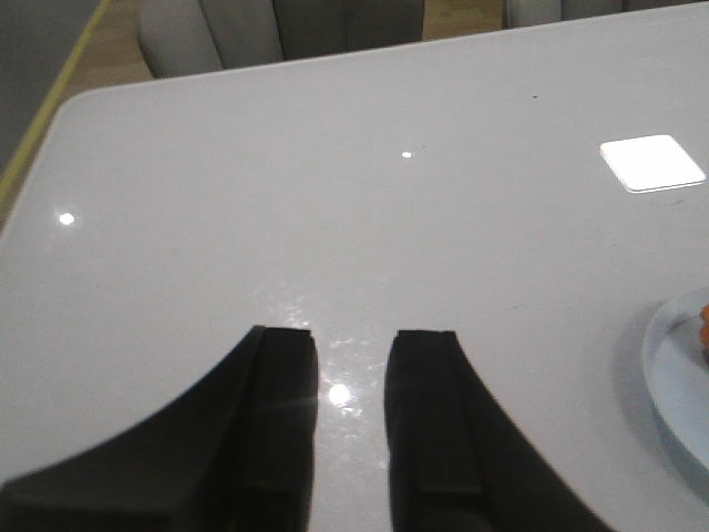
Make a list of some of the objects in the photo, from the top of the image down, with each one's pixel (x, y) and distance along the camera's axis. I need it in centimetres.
1. gray chair: [176, 38]; 94.1 cm
2. white square coaster: [653, 163]; 56.7 cm
3. white plate: [676, 368]; 40.1 cm

